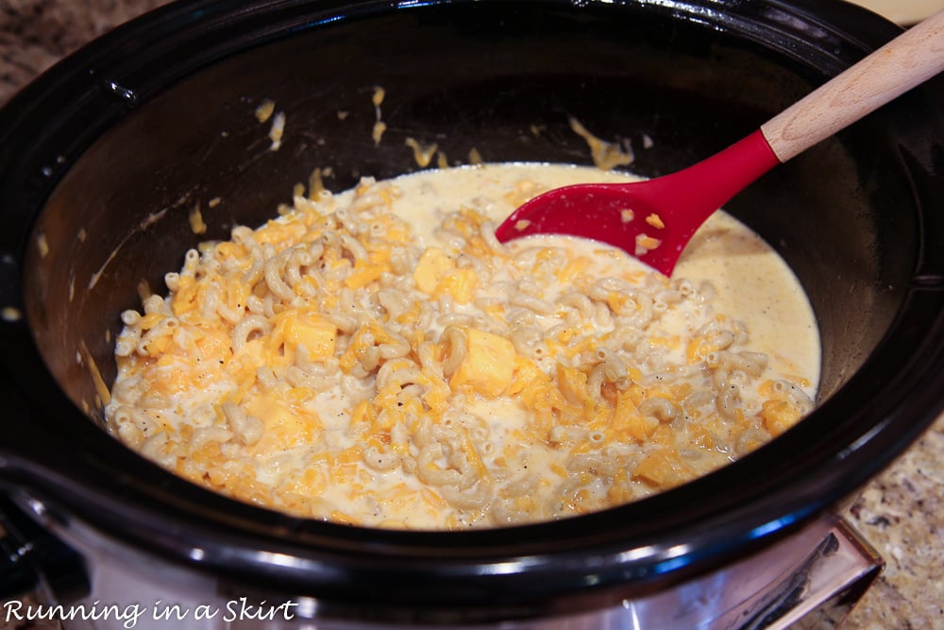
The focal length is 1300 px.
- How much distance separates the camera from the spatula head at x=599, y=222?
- about 52.0 cm
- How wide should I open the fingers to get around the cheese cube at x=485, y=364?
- about 2.1 cm
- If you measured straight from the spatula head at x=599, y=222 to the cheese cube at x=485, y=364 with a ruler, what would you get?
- about 9.4 cm
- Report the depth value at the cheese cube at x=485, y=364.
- about 45.9 cm
